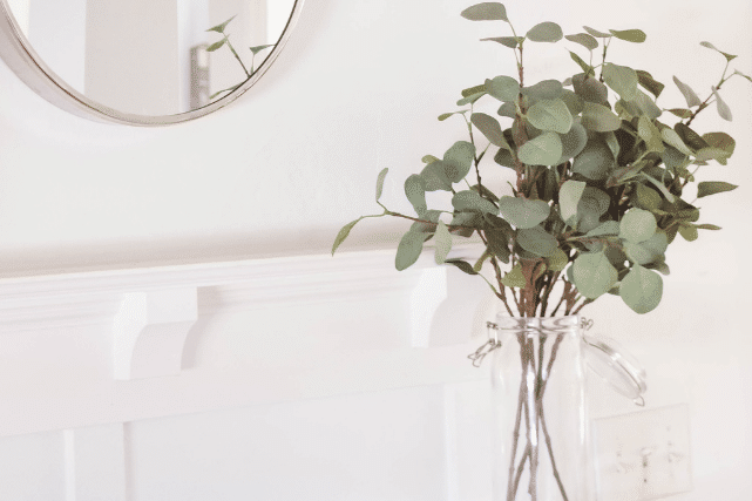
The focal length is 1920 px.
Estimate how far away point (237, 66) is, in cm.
213.8
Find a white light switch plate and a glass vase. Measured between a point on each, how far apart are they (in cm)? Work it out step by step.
White light switch plate: pixel (641, 455), depth ≈ 246.1 cm
Glass vase: pixel (540, 442), depth ≈ 218.2 cm
Offset in the image plane ≈ 17.4 cm
Depth offset = 246.1 − 218.2 = 27.9 cm
Distance = √(offset in the image plane² + depth offset²) = √(17.4² + 27.9²) = 32.9 cm
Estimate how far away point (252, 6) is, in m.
2.15
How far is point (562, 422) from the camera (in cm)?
218.7
